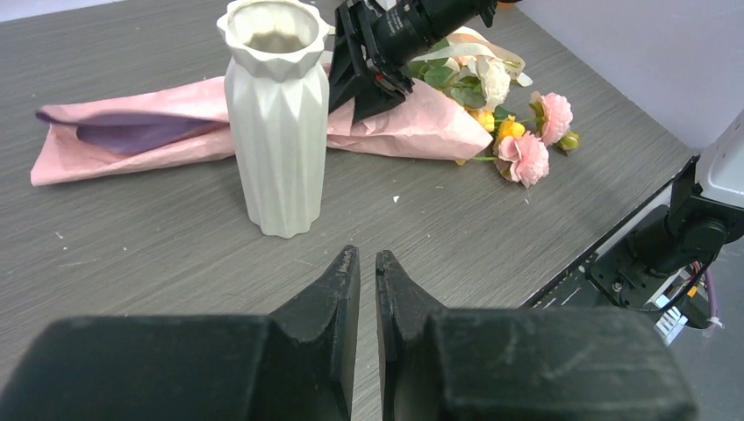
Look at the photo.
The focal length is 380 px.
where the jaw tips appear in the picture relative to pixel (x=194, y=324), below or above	Above.
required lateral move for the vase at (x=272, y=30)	Left.
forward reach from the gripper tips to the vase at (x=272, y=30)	7.7in.
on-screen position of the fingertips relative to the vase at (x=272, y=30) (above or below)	Below.
